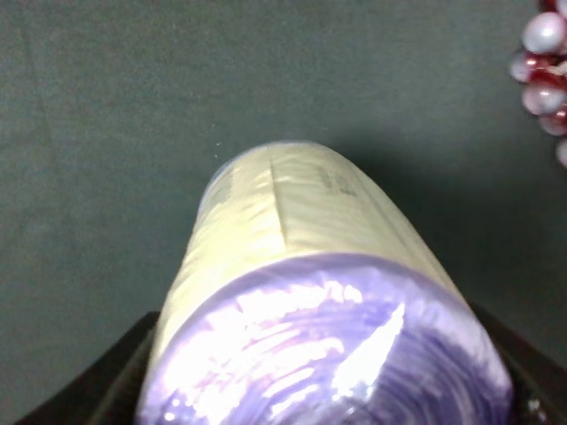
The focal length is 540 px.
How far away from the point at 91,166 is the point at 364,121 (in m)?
0.146

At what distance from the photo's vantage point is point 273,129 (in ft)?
0.938

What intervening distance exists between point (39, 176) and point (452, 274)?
0.758 ft

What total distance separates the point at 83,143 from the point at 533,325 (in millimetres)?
271

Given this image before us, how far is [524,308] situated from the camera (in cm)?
31.4

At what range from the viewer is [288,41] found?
0.908 ft

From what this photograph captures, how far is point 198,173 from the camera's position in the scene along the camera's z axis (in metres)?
0.289

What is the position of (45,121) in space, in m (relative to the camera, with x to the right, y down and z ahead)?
(-0.122, -0.045, 0.279)

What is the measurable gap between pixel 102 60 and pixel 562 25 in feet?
0.726

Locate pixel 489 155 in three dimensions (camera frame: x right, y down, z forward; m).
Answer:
(0.112, -0.030, 0.295)

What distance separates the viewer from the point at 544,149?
29.6 centimetres

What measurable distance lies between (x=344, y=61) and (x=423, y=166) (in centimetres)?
7.1

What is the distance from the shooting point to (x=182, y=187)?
11.41 inches

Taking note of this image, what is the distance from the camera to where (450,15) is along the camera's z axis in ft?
0.913

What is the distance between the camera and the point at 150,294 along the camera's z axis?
0.987 feet

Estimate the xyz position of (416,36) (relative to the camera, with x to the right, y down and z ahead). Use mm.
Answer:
(69, -89, 280)

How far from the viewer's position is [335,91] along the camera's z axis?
284mm

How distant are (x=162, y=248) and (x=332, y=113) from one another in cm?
11.8
